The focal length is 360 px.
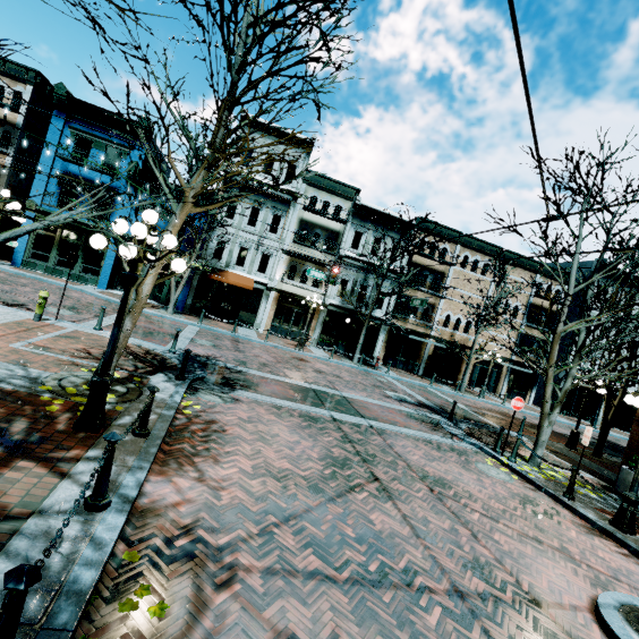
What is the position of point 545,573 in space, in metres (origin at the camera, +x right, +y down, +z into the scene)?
(3.67, 4.12, 6.11)

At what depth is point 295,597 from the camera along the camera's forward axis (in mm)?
4049

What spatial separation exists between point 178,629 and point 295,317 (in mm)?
23806

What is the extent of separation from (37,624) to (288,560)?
2572 millimetres

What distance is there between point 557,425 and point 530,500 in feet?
64.4

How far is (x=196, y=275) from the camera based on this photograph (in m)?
24.9

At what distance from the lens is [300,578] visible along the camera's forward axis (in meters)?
4.34

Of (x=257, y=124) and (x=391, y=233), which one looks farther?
(x=391, y=233)

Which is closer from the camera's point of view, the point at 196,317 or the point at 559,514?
the point at 559,514

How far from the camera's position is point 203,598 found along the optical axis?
12.1 ft

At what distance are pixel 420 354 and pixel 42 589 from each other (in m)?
28.4

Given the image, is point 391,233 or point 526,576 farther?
point 391,233

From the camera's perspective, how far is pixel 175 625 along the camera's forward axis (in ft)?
10.9

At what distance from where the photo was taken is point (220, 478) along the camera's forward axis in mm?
5906

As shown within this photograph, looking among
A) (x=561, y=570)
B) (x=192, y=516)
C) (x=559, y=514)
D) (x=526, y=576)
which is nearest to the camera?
(x=192, y=516)

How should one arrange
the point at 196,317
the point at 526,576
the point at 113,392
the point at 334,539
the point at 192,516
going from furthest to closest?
1. the point at 196,317
2. the point at 113,392
3. the point at 526,576
4. the point at 334,539
5. the point at 192,516

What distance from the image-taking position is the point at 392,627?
4070 millimetres

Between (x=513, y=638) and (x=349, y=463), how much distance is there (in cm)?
401

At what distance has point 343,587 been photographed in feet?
14.5

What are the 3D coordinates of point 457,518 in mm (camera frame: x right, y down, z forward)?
(2615, 3772, 7086)

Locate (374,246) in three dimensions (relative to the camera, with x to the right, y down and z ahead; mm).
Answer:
(4162, -5646, 27600)

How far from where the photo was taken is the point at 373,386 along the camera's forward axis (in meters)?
18.6

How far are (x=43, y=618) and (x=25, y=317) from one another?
1124cm
